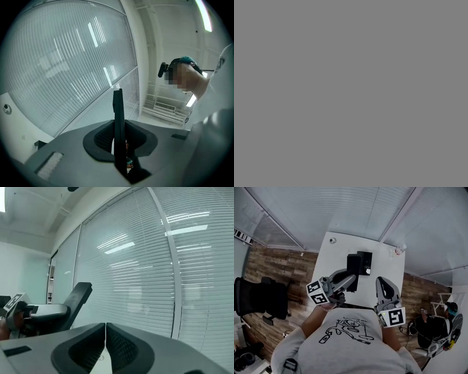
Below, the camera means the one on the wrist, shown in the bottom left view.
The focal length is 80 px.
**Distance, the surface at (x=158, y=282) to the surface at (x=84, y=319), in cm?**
78.7 centimetres

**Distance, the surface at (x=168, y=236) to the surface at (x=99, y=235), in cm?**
71.0 centimetres

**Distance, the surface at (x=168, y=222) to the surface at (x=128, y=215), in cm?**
38.5 centimetres

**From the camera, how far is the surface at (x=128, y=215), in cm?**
68.6 centimetres

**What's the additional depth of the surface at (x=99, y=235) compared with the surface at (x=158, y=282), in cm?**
39.4 centimetres

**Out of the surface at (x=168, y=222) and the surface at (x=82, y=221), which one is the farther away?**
the surface at (x=82, y=221)

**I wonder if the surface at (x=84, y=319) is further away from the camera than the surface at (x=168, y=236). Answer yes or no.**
yes

